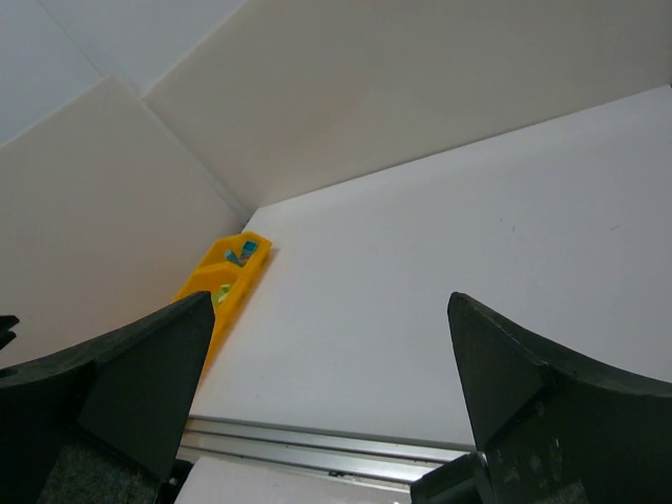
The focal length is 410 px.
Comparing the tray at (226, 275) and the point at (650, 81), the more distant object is the tray at (226, 275).
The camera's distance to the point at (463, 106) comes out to 35.9 inches.
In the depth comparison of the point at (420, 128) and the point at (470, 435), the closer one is the point at (470, 435).
